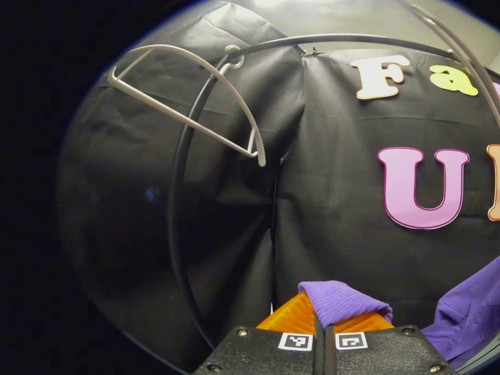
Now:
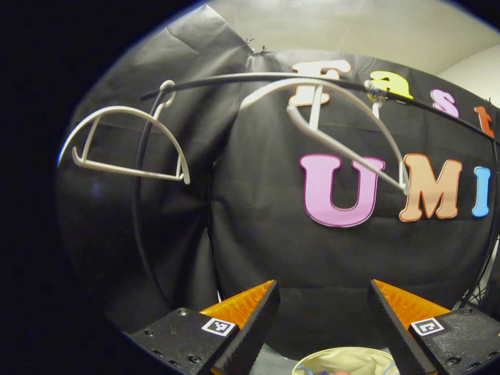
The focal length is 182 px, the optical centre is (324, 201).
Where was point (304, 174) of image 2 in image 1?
[383, 169]
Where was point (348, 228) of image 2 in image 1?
[433, 231]
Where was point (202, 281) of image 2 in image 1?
[255, 291]
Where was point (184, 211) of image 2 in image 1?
[244, 206]
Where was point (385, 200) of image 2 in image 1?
[468, 198]
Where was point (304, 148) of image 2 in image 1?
[380, 142]
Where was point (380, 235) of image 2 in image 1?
[466, 238]
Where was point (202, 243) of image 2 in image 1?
[261, 247]
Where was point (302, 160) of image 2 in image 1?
[380, 154]
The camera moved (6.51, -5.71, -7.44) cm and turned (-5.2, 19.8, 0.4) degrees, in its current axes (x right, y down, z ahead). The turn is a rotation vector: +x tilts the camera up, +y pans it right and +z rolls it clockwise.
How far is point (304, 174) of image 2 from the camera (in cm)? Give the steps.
Same point in image 1: (383, 169)
Lens distortion: too large to triangulate
Depth ≈ 63.2 cm
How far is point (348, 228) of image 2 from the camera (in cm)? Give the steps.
Same point in image 1: (433, 231)
Lens distortion: too large to triangulate
Depth ≈ 63.3 cm
